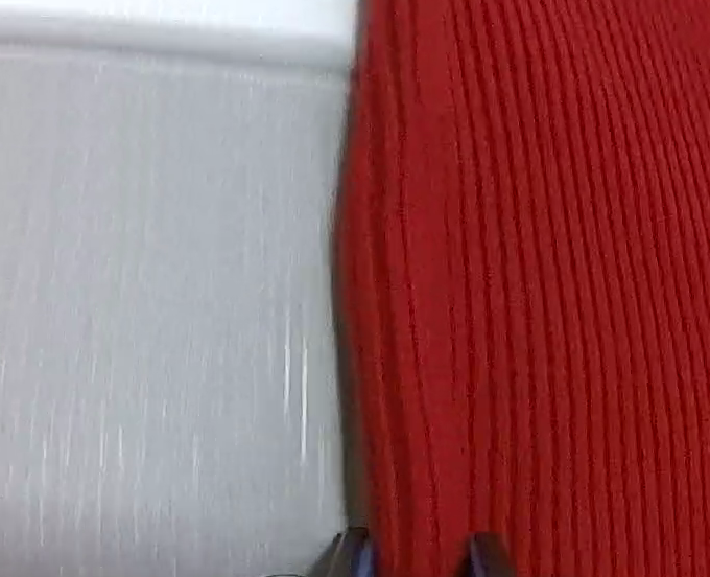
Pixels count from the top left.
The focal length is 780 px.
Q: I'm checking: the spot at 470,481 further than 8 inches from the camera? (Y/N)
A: N
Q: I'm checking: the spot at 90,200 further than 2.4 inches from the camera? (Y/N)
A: Y
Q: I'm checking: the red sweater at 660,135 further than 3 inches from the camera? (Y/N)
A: Y
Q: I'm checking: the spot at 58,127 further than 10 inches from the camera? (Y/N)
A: N
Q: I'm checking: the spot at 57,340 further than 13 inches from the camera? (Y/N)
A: N
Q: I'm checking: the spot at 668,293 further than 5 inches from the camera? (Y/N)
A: Y
